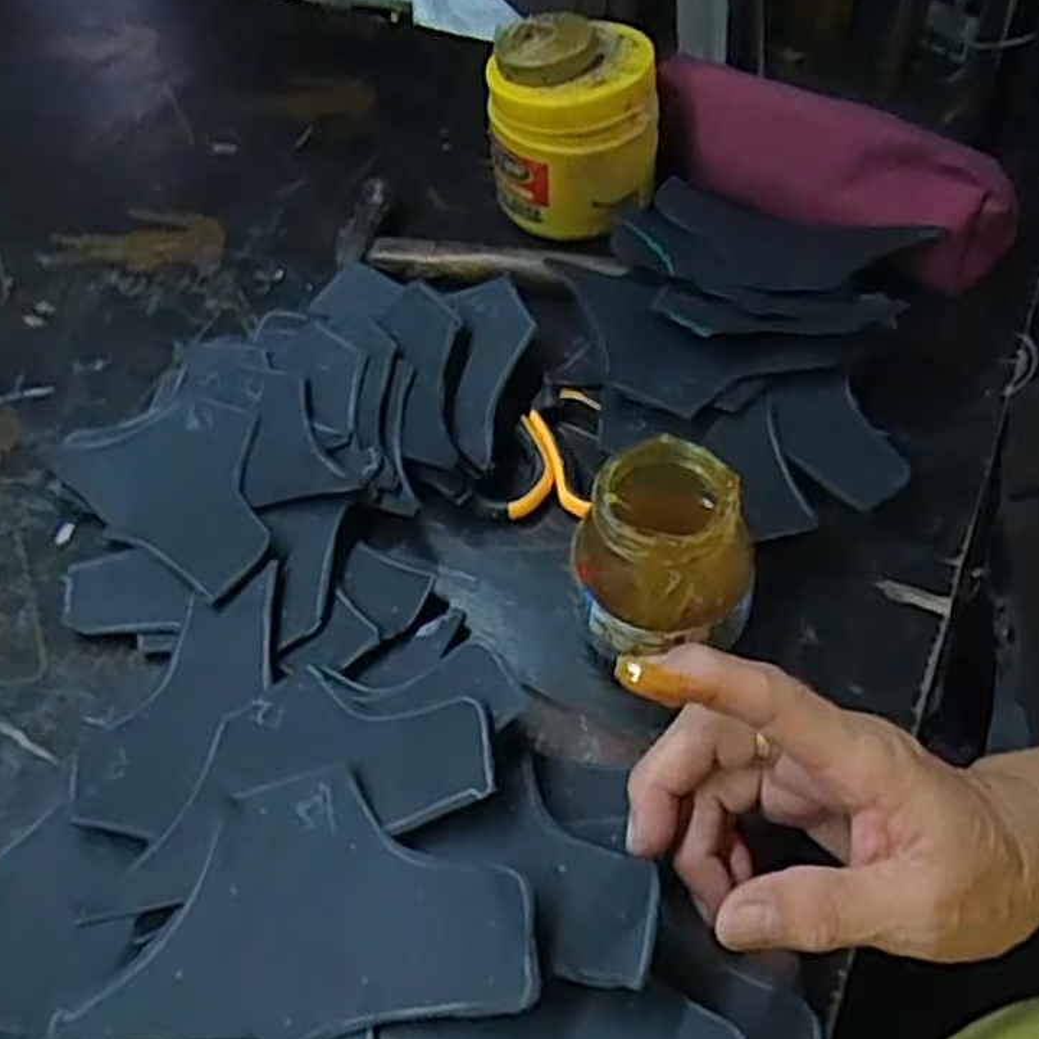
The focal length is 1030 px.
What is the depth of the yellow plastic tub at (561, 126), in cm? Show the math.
Edge pixels: (567, 12), (567, 242)
Actual size ≈ 13.0 cm
Size in the image = 242 − 12 = 230 px
Distance = focal length × actual size / size in the image = 1030 × 13.0 / 230 = 58.2 cm
